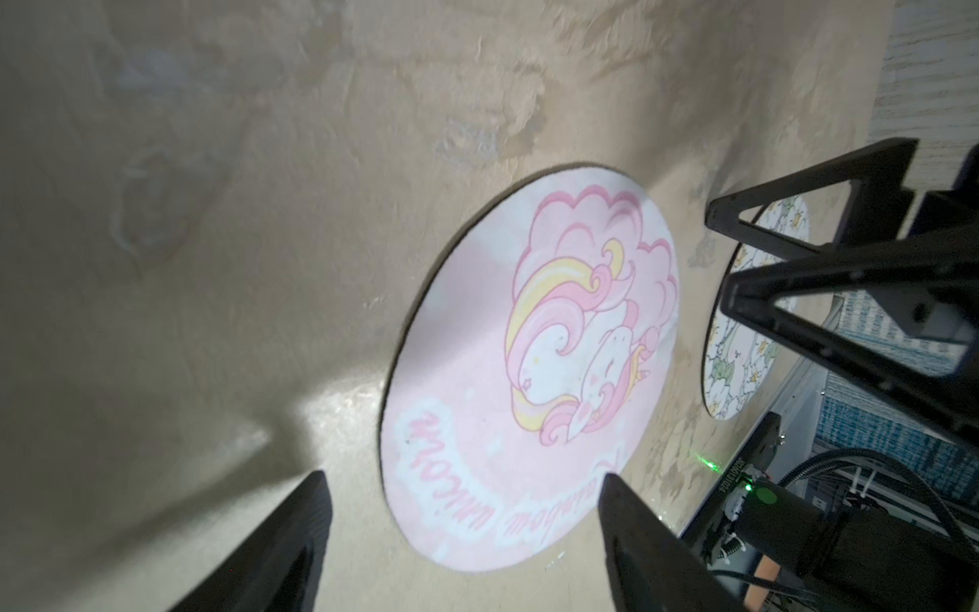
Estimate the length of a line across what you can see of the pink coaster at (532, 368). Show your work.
Physical size ≈ 17.0 cm
Edge pixels: (441, 564), (621, 175)
Size in the image = √((621 - 441)² + (564 - 175)²) = 429 px
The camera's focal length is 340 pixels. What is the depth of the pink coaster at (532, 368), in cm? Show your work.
Depth = focal length · physical size / size in the image = 340 · 17.0 / 429 = 13.5 cm
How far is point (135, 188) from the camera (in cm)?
6.7
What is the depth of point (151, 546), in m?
0.083
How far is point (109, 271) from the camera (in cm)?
6.7
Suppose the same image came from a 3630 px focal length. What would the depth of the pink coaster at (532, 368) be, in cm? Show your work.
Depth = focal length · physical size / size in the image = 3630 · 17.0 / 429 = 143.8 cm
